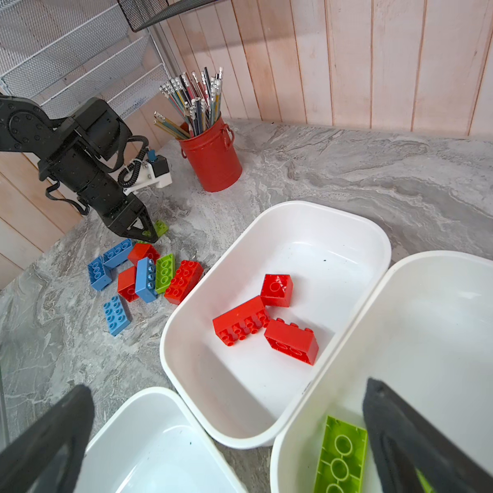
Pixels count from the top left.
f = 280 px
Q: Suppose the lime green brick seen at column 343, row 454 is rotated so it points at the blue brick seen at column 146, row 268. Does it then point right or left in the camera's view?
A: Left
Q: From this camera angle, which side of the blue brick seen at column 146, row 268 should you avoid searching to find the lime green brick seen at column 343, row 454: right or left?
A: Left
Q: A scanner reads this picture one horizontal line at a time, beginning with the top line. Which of the lime green brick seen at column 343, row 454 or the blue brick seen at column 146, row 268 does it reach first?
A: The blue brick
